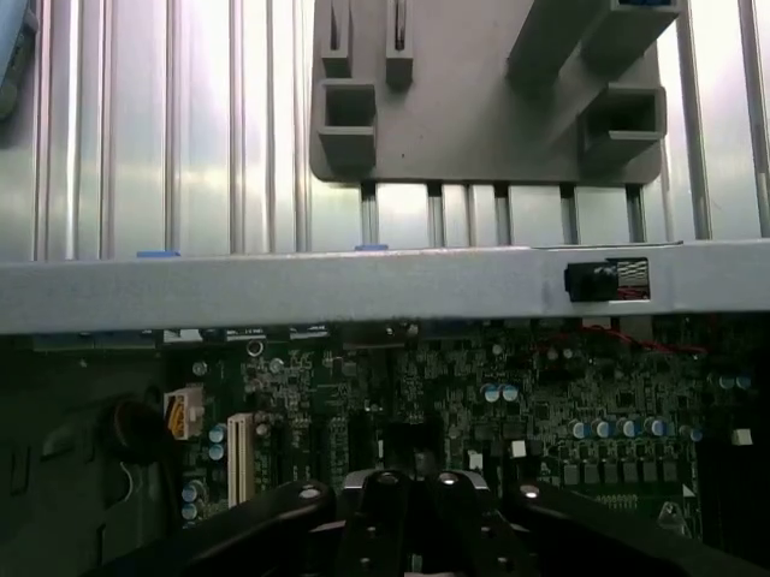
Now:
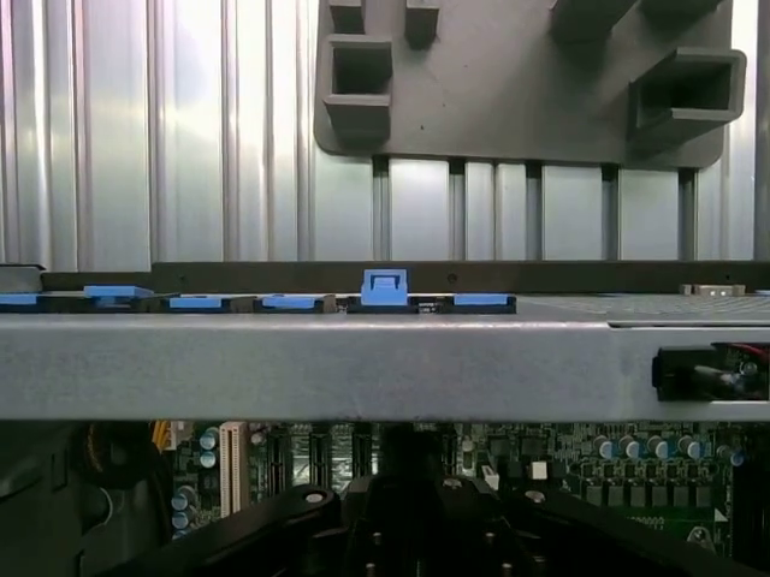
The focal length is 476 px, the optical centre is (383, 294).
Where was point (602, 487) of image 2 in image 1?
[578, 466]
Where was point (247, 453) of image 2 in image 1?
[252, 447]
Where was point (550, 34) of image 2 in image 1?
[508, 78]
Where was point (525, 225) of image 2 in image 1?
[496, 237]
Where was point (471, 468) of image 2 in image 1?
[457, 453]
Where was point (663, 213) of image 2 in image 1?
[616, 223]
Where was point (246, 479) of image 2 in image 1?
[251, 471]
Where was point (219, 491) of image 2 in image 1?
[226, 482]
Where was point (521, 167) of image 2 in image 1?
[490, 188]
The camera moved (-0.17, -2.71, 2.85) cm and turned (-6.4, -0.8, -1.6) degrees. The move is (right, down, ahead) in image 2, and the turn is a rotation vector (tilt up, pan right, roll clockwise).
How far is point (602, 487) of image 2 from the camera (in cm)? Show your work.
Same point in image 1: (578, 466)
Lens distortion: small
Without the rotation = (578, 466) rotated by (6.4, 0.8, 1.6) degrees = (575, 414)
Disparity in y = 414 − 487 = -73 px
Pixels from centre = 414 − 294 = 120 px
Depth = (focal length × move down − pixels from centre × move ahead) / disparity = (476 × (-2.71) − 120 × 2.85) / (-73) = (-1289.96 − 342) / (-73) = -1631.96 / (-73) = 22.4 cm
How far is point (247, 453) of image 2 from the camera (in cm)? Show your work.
Same point in image 1: (252, 447)
Lens distortion: small
Without the rotation = (252, 447) rotated by (6.4, 0.8, 1.6) degrees = (259, 386)
Disparity in y = 386 − 453 = -67 px
Pixels from centre = 386 − 294 = 92 px
Depth = (focal length × move down − pixels from centre × move ahead) / disparity = (476 × (-2.71) − 92 × 2.85) / (-67) = (-1289.96 − 262.2) / (-67) = -1552.16 / (-67) = 23.2 cm
